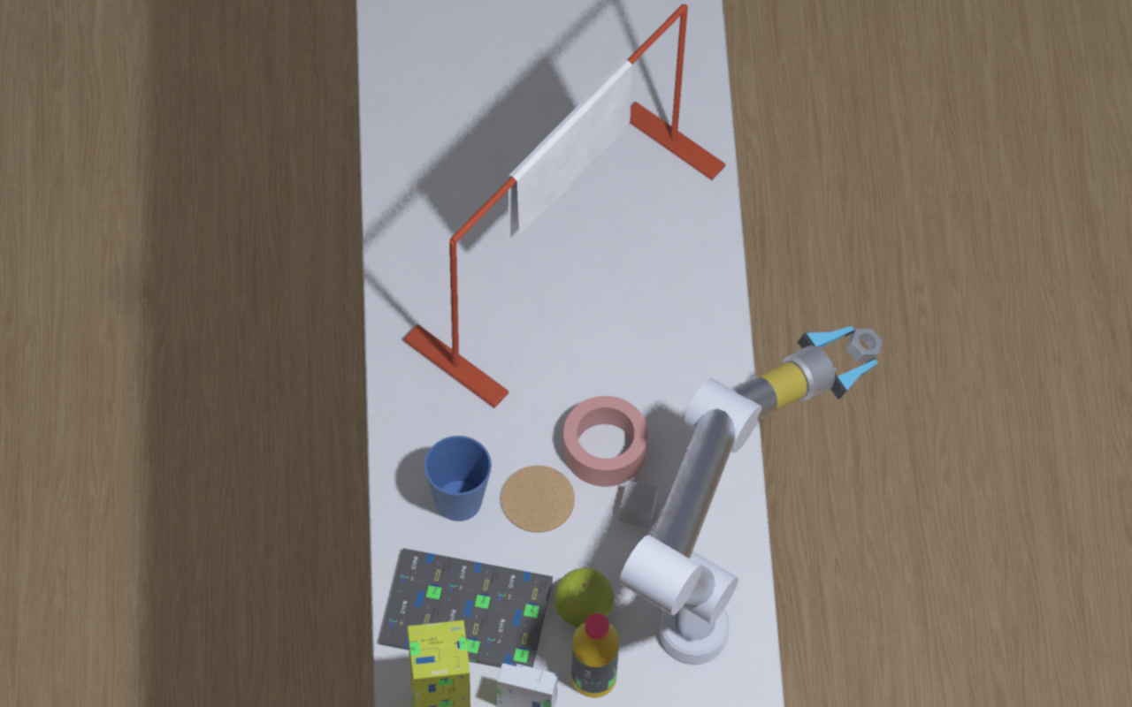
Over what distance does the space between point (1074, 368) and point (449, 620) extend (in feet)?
5.448

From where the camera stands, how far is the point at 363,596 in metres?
5.540

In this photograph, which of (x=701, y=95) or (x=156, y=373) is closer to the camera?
(x=701, y=95)

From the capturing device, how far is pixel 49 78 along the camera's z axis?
6.011 metres

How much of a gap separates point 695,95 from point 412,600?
87.7cm

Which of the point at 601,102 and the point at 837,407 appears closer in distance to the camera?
the point at 601,102

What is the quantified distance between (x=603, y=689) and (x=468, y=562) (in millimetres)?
254

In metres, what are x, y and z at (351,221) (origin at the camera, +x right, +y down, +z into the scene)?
(-0.363, -0.224, 5.879)

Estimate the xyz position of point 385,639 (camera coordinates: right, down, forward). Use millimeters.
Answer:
(-232, 367, 4457)

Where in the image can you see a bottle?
[595,657]

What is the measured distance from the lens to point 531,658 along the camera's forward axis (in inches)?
175.08

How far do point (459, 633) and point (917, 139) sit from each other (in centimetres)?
199.1

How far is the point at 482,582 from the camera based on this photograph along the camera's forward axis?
14.758ft

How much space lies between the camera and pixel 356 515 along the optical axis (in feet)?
18.403

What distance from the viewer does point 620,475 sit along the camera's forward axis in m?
4.557

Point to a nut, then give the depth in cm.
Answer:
[860, 351], 447.9 cm

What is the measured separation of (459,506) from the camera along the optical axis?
14.756 feet

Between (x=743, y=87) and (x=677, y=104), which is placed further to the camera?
(x=743, y=87)

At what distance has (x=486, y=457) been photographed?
4.489 m
